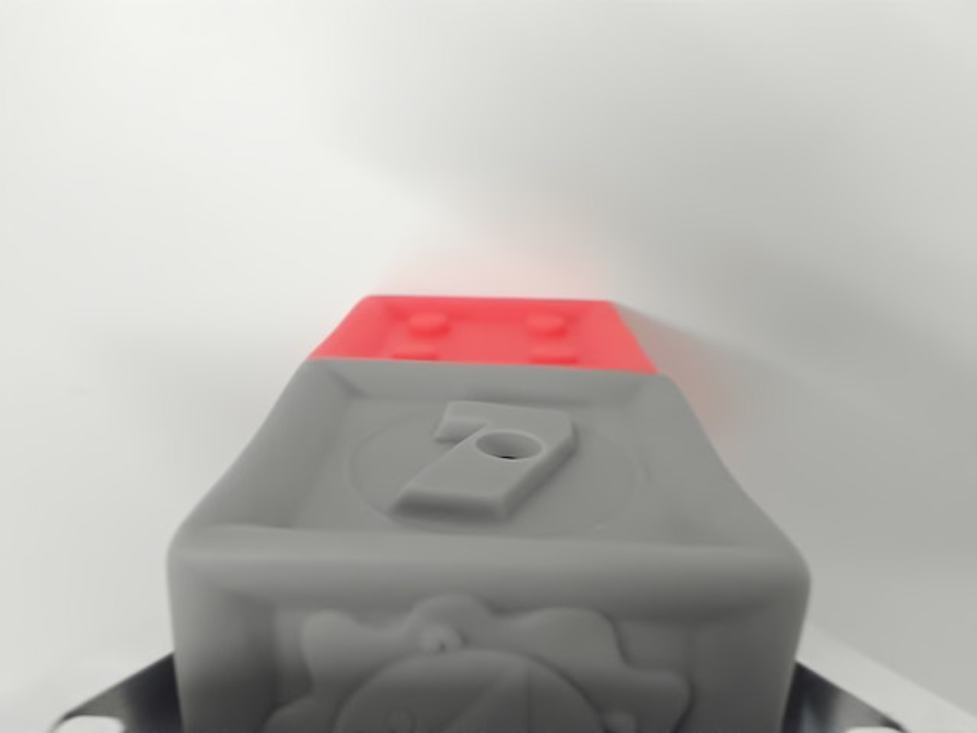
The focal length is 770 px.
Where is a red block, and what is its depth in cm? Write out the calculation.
Location: (582, 335)
Edge pixels: (339, 324), (632, 337)
Size in pixels = √((632 - 339)² + (337 - 324)²) = 293 px
True size ≈ 5.4 cm
Depth = focal length × true size / size in pixels = 770 × 5.4 / 293 = 14.2 cm
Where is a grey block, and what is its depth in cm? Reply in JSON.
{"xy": [438, 548], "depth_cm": 6.9}
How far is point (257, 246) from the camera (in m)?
0.162
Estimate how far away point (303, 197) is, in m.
0.159
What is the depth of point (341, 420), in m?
0.096
